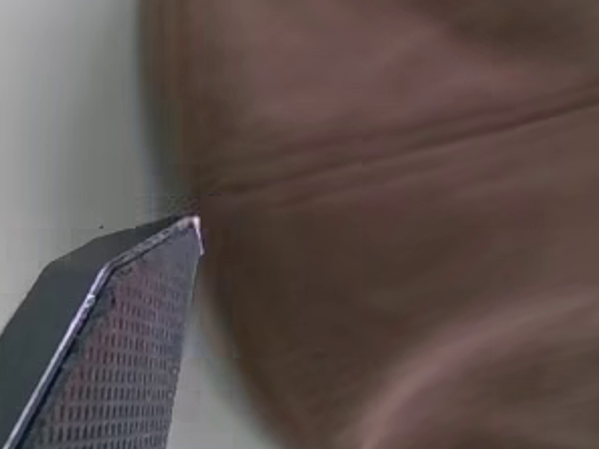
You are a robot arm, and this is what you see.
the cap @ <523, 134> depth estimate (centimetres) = 16
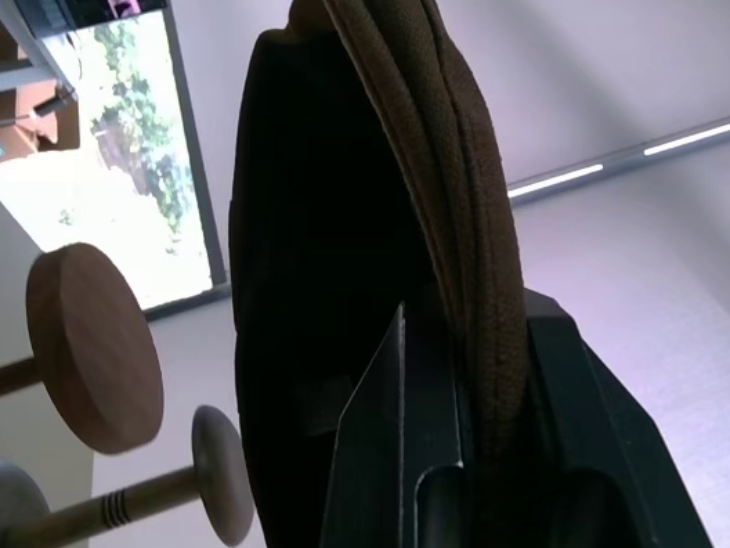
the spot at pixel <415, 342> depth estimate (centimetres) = 7
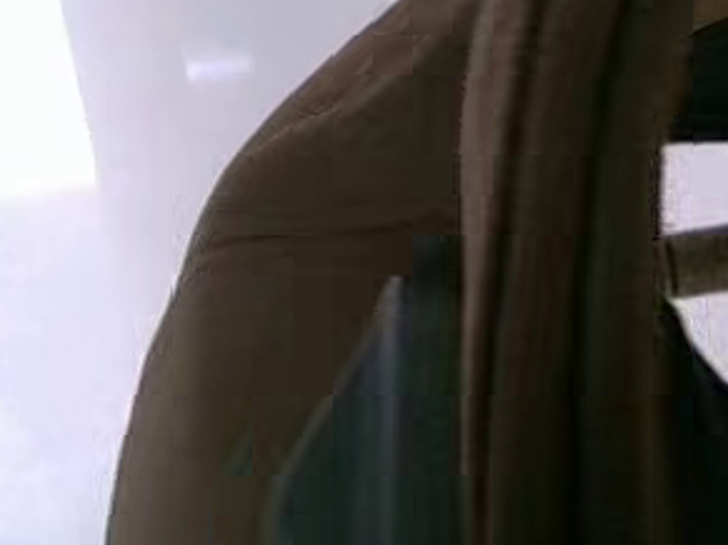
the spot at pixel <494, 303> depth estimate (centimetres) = 6
